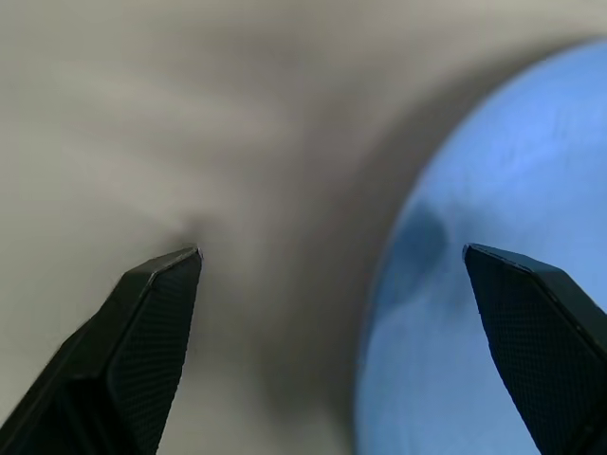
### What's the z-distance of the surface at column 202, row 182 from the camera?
about 10.7 centimetres

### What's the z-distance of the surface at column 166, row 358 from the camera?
about 7.8 centimetres

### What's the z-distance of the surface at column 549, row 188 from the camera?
about 12.2 centimetres

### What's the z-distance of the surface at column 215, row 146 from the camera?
about 10.8 centimetres

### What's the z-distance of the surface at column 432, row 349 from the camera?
about 10.5 centimetres

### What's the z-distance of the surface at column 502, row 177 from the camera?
about 11.7 centimetres

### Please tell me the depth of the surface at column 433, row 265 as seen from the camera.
about 10.8 centimetres

